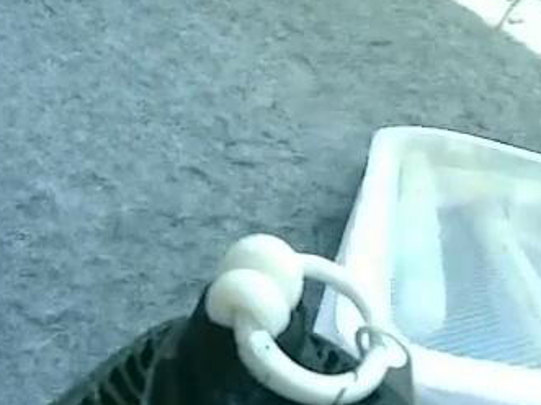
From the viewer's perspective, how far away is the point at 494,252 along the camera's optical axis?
0.291 m

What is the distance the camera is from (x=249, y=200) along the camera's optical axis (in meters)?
0.289

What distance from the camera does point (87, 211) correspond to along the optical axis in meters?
0.277

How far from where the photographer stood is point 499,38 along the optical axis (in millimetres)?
368

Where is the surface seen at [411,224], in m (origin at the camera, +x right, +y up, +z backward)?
(0.056, -0.009, -0.290)

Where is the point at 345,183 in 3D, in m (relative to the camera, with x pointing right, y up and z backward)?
(0.031, 0.008, -0.301)

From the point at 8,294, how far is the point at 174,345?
0.154 meters

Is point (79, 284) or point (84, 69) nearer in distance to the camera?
point (79, 284)

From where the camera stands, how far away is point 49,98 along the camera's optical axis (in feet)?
1.008

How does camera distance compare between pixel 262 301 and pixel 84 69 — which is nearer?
pixel 262 301

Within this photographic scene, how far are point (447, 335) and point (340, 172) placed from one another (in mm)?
80

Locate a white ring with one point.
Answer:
[288,330]

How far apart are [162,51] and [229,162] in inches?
2.71

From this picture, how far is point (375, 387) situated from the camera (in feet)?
0.354

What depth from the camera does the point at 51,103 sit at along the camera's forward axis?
1.002 ft

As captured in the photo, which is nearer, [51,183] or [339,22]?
[51,183]

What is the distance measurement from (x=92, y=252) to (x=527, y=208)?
17.6 centimetres

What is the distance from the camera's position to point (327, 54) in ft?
1.133
